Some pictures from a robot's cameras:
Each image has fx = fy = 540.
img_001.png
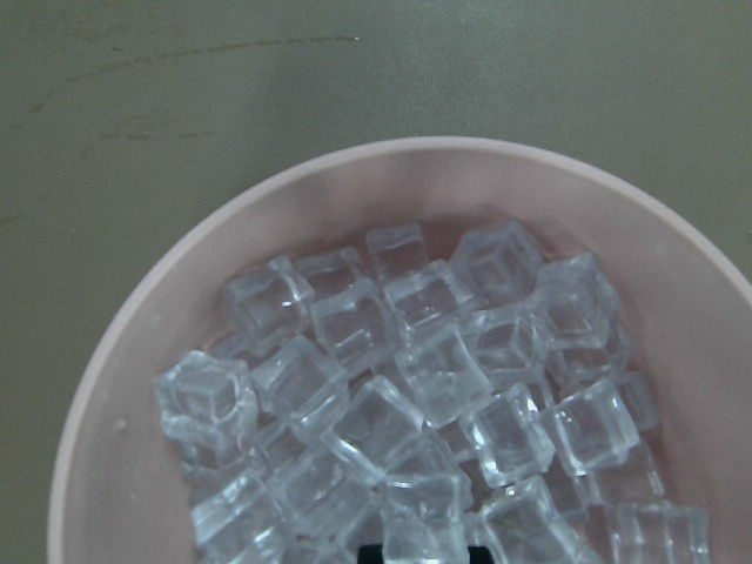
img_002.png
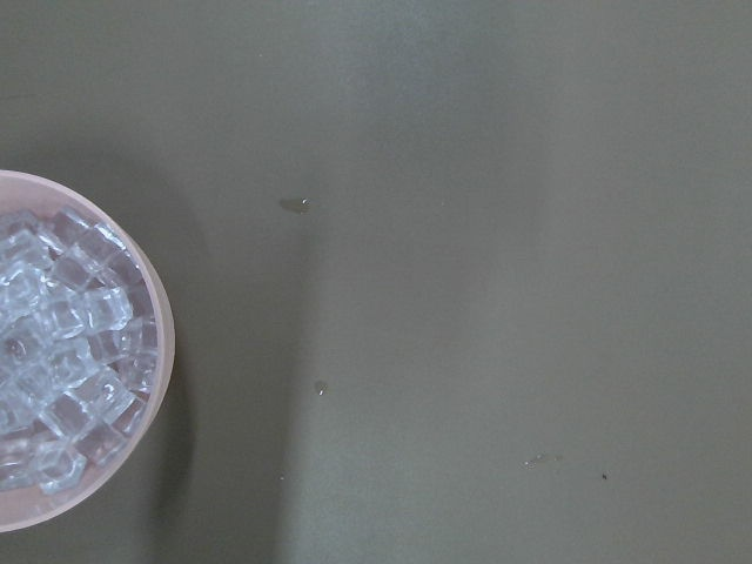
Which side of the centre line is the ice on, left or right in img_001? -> right
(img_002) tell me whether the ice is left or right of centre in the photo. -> left
